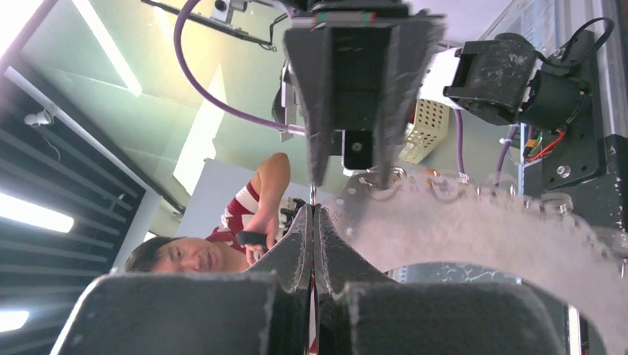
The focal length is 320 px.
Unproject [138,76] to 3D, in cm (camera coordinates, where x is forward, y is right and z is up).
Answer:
(186.5, -105.1, 59.6)

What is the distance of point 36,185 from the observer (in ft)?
8.701

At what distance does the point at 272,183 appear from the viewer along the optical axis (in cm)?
100.6

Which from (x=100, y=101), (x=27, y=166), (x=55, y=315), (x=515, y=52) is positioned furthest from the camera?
(x=55, y=315)

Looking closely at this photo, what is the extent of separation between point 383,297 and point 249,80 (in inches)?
66.27

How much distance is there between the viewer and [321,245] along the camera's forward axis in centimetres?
9.7

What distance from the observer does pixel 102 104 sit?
2275 millimetres

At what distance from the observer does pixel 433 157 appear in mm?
739

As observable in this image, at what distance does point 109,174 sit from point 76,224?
0.578m

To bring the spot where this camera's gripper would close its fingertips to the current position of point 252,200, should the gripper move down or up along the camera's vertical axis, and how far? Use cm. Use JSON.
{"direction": "down", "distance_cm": 6.4}

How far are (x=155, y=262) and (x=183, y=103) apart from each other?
129.3 cm

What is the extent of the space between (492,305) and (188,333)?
2.9cm

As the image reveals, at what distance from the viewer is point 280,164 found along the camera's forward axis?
1.078 meters

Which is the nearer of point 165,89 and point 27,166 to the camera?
point 165,89

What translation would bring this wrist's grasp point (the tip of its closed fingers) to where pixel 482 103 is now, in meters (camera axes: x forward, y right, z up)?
(0.205, 0.187, 0.099)

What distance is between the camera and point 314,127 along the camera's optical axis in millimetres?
134

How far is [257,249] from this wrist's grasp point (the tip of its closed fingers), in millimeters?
774

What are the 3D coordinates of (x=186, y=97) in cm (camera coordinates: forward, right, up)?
(190.9, -78.3, 48.3)

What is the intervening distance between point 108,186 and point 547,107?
3985 mm

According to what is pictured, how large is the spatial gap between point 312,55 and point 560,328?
369mm

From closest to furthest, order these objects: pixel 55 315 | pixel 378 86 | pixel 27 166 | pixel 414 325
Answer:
pixel 414 325 < pixel 378 86 < pixel 27 166 < pixel 55 315

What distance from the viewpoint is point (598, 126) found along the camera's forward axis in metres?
0.339

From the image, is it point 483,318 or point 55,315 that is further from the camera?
point 55,315

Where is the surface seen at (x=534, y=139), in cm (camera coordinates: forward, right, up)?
(42.8, 29.4, 5.2)

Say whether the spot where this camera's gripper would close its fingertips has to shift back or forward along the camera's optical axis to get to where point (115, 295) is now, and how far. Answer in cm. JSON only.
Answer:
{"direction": "back", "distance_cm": 11.8}

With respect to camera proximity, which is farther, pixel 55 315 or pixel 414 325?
pixel 55 315

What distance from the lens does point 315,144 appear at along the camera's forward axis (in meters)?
0.132
